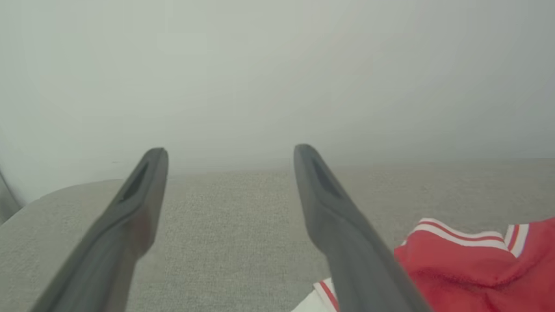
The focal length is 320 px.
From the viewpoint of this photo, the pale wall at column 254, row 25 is five hundred millimetres away.
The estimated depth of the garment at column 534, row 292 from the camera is two hundred twenty-four millimetres.
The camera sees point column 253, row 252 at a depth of two hundred ninety-seven millimetres.
